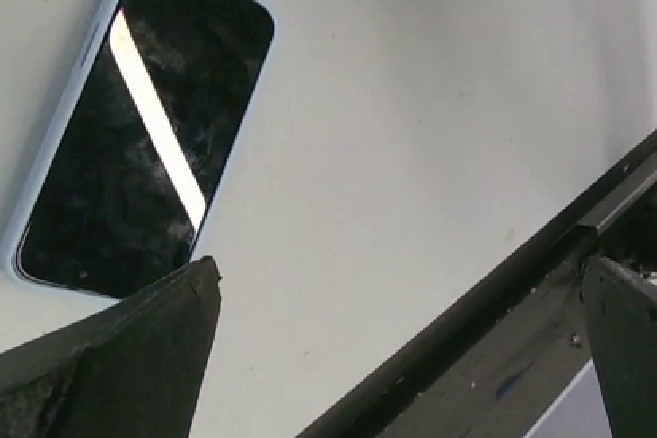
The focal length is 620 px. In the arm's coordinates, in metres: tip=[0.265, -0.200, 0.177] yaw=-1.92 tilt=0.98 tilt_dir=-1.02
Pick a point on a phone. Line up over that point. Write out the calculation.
Phone: pixel (132, 161)
Going straight down, the gripper lands at: (149, 194)
Error right in the image ~ -0.005 m
Error up in the image ~ 0.015 m
Image right, in the arm's axes = (cos(yaw), sin(yaw)) = (cos(-1.92), sin(-1.92)) = (-0.342, -0.940)
Image up, in the arm's axes = (-sin(yaw), cos(yaw)) = (0.940, -0.342)
Move = error right * image right + error up * image up = -0.005 * (-0.342, -0.940) + 0.015 * (0.940, -0.342) = (0.016, 0.000) m
New position = tip + move = (0.265, -0.200) + (0.016, 0.000) = (0.281, -0.200) m
Length of the move = sqrt(0.016**2 + 0.000**2) = 0.016 m
Lined up before moving (within 0.02 m)? 0.016 < 0.02, so yes
